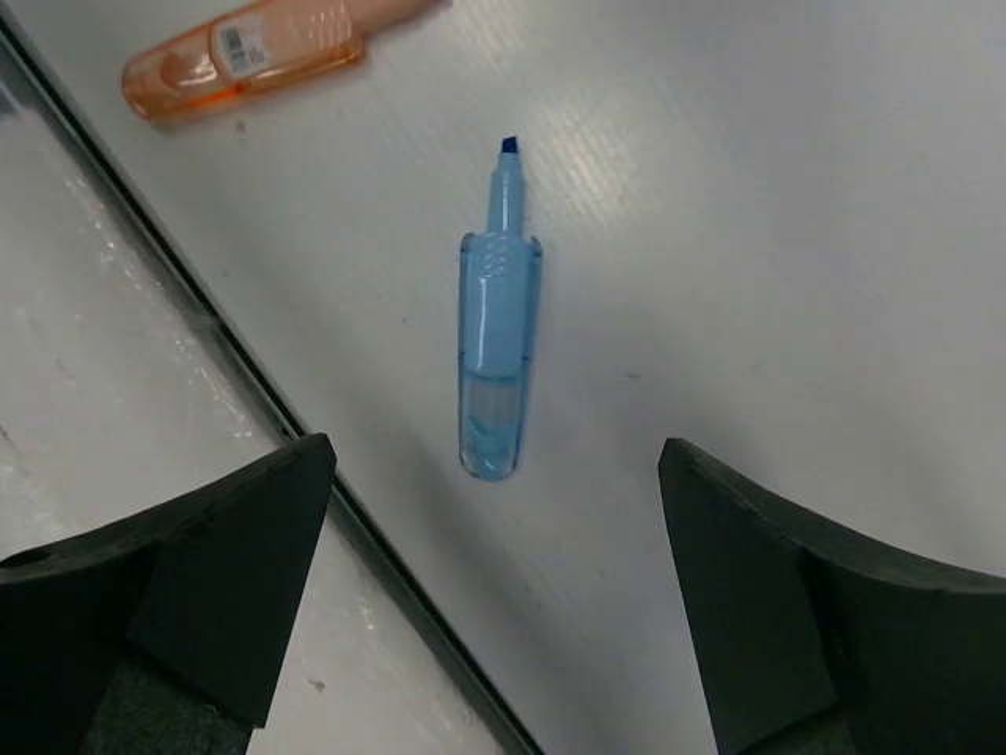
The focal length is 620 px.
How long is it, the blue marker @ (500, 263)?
4.5in
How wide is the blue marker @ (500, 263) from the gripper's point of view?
1.0in
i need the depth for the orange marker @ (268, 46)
7.7in
